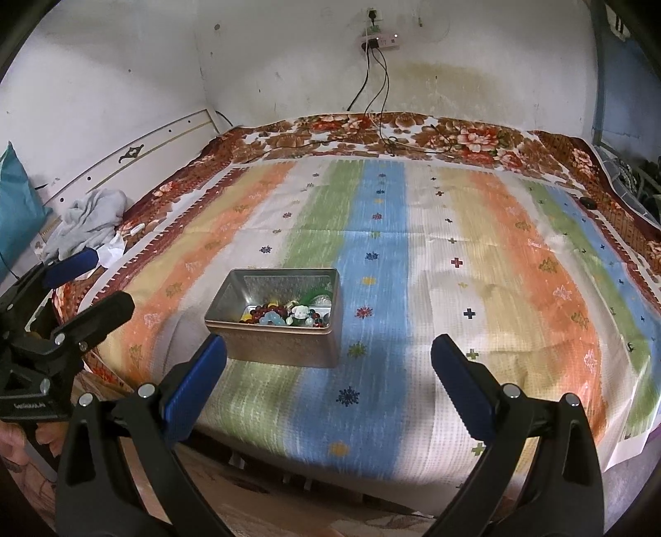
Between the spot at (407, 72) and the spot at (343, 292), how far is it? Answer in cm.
Approximately 107.5 cm
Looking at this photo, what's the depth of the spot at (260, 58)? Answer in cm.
Approximately 92.8 cm
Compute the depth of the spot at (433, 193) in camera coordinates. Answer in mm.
Approximately 546 mm
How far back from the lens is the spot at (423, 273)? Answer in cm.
Approximately 36.4 cm
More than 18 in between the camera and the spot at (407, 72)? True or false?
True
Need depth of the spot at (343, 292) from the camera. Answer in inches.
Approximately 14.0 in
